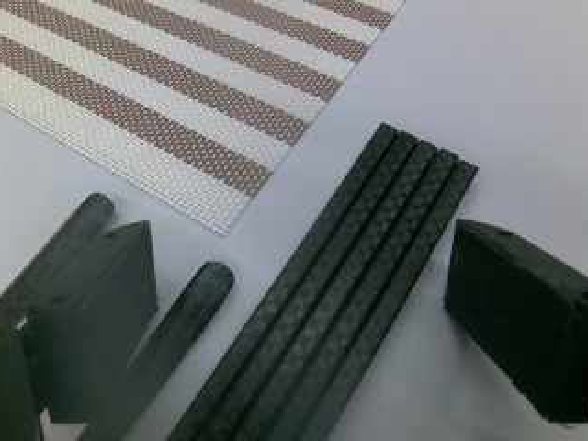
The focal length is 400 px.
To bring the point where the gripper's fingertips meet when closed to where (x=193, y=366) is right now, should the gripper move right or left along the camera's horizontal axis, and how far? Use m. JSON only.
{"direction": "left", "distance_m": 0.024}

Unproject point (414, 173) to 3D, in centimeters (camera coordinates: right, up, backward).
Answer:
(3.4, 1.3, -11.7)

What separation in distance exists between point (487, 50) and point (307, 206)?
0.098 m

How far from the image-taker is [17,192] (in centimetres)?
11.3

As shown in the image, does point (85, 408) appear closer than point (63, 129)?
Yes

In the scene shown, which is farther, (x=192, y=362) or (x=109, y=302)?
(x=192, y=362)

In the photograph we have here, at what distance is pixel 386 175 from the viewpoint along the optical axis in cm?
11.7

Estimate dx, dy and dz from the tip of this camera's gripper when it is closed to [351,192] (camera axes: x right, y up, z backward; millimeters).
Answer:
(15, 14, -1)

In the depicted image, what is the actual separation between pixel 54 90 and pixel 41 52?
23 millimetres

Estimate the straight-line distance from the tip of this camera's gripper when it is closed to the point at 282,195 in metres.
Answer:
0.015

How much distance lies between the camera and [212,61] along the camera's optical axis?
0.470 ft

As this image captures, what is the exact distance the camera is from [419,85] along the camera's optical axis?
0.143 m

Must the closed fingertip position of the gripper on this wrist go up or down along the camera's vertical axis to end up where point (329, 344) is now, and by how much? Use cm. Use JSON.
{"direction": "down", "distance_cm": 2.3}

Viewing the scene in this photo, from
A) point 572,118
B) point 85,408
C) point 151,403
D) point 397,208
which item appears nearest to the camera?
point 85,408

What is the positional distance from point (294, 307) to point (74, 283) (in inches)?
2.01

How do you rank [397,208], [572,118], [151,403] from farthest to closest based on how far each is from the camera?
[572,118]
[397,208]
[151,403]

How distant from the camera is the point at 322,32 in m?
0.154

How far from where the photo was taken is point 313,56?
147 millimetres

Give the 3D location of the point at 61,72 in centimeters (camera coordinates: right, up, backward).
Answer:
(-8.4, 5.3, -13.7)

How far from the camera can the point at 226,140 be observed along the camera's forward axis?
0.414ft

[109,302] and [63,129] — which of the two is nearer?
[109,302]

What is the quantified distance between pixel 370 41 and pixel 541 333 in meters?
0.122

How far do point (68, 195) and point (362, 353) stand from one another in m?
0.093

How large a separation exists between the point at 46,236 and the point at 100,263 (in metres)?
0.052

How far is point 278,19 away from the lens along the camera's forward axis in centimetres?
15.7

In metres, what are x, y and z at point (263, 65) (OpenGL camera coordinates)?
(-0.011, 0.056, -0.144)

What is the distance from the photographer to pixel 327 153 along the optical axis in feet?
0.412
